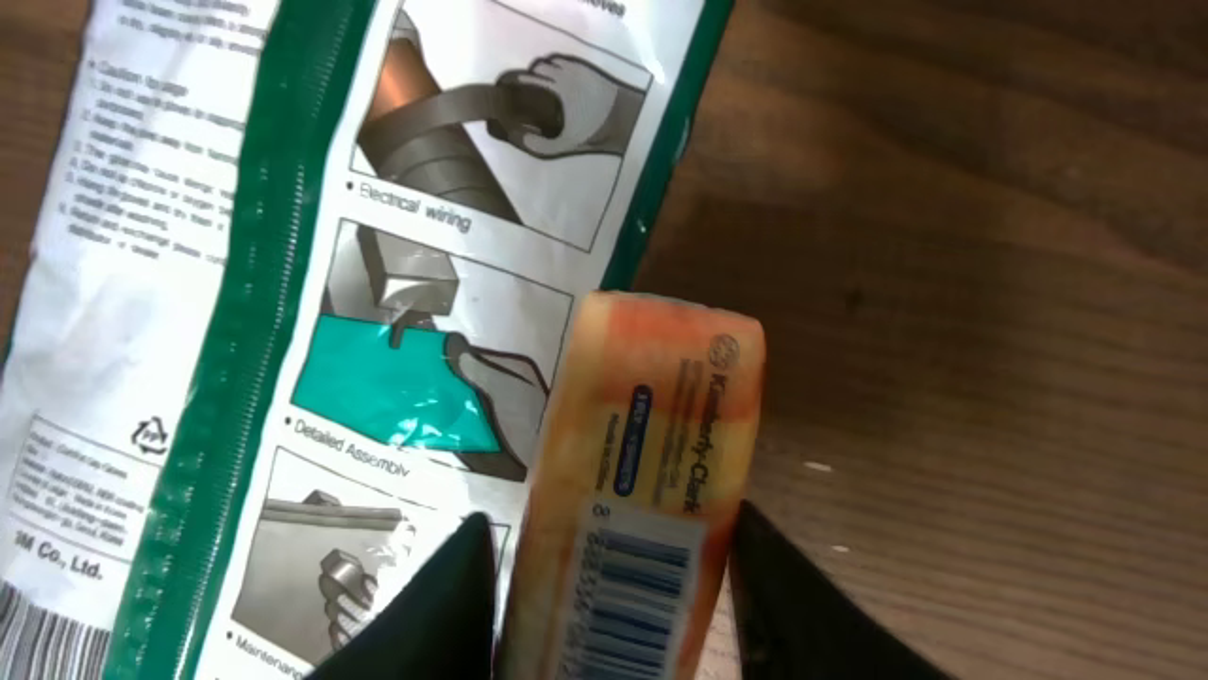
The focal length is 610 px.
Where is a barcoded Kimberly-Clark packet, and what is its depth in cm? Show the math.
Position in the image: (642, 493)
Edges: (530, 477), (734, 519)
Size in pixels = √((734 - 530)² + (519 - 477)²) = 208 px
Physical size ≈ 2.7 cm
Distance = focal length · physical size / size in pixels = 610 · 2.7 / 208 = 7.9 cm
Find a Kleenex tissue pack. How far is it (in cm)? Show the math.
Position in the image: (650, 435)
Edges: (530, 477), (734, 519)
Size in pixels = √((734 - 530)² + (519 - 477)²) = 208 px
Physical size ≈ 2.7 cm
Distance = focal length · physical size / size in pixels = 610 · 2.7 / 208 = 7.9 cm
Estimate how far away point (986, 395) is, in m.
0.122
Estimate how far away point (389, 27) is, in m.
0.116
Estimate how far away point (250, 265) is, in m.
0.124
